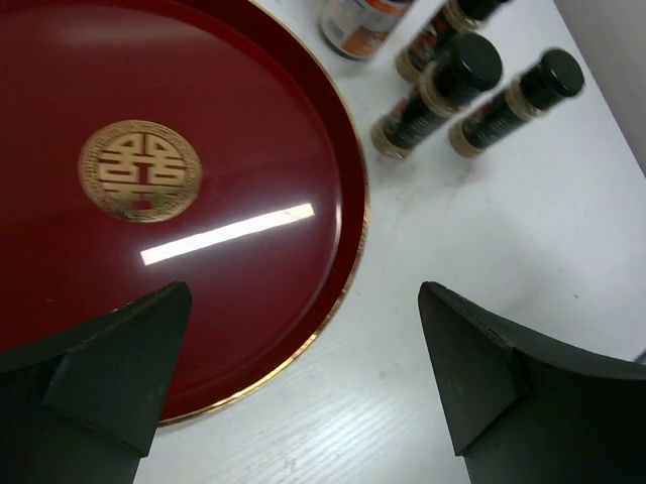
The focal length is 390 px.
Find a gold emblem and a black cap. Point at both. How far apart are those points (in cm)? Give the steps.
Gold emblem: pixel (139, 170), depth: about 24.8 cm
Black cap: pixel (555, 80), depth: about 27.8 cm
Offset in the image plane: about 29.2 cm
Depth offset = 27.8 - 24.8 = 3.0 cm
Distance = sqrt(offset in the image plane^2 + depth offset^2) = sqrt(29.2^2 + 3.0^2) = 29.4 cm
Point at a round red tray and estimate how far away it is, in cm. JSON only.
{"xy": [180, 145], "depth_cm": 26.3}
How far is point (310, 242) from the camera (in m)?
0.28
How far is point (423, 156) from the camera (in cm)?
34.9
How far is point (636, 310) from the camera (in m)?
0.41
